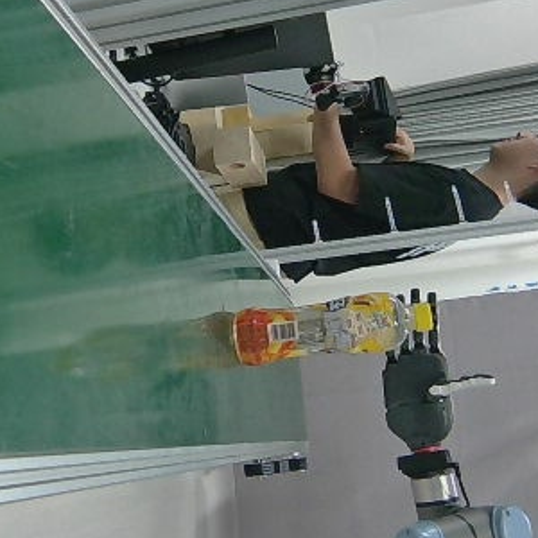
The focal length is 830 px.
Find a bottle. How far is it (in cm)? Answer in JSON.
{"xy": [372, 321], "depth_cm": 102.0}
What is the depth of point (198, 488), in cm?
145.0
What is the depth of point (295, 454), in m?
1.335
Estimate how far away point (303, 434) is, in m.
1.454
